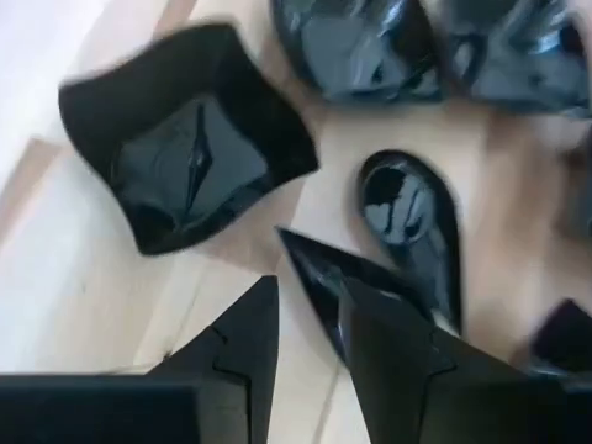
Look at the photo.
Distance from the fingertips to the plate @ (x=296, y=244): 68 mm.
